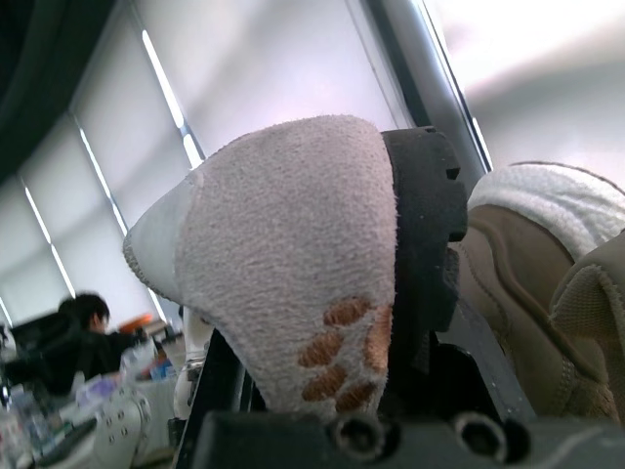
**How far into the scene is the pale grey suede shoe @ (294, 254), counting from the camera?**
2.2 in

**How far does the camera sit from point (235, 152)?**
2.7 in

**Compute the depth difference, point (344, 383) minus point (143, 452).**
-8.6 in

